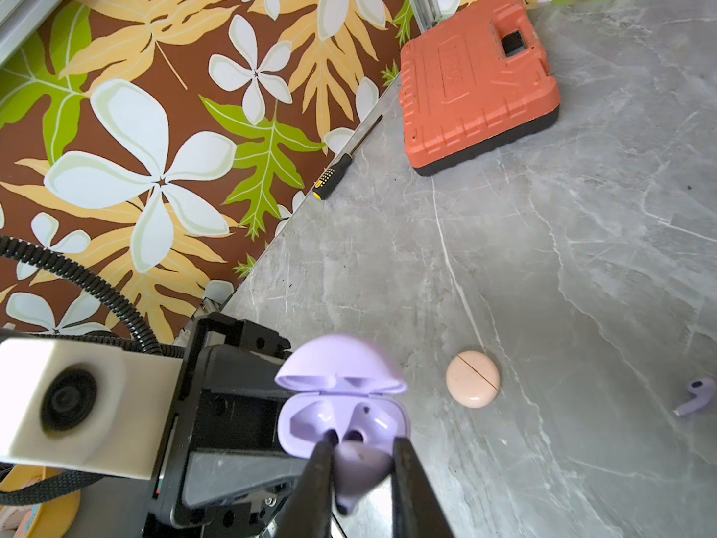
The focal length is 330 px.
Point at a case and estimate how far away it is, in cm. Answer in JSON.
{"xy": [479, 94], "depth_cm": 42.7}
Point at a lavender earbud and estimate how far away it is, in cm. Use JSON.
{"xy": [701, 386], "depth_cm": 24.2}
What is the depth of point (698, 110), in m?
0.333
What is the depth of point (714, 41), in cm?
35.6
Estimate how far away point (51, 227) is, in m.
0.469
